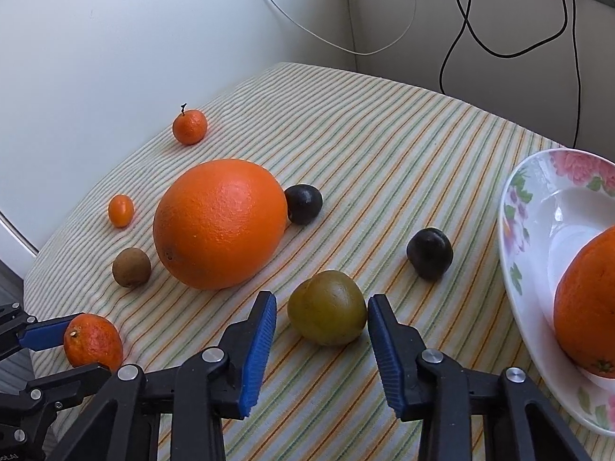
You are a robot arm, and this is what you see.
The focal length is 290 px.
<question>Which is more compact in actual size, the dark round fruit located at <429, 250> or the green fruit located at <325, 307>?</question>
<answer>dark round fruit</answer>
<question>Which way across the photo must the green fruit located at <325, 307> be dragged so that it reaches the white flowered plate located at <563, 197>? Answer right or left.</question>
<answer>right</answer>
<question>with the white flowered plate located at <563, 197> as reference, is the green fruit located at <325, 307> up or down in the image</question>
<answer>down</answer>
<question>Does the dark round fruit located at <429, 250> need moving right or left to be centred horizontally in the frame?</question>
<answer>left</answer>
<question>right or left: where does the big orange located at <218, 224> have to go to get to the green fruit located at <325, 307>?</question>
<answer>right</answer>
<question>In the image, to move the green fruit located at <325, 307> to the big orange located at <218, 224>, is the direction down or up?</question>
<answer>up</answer>
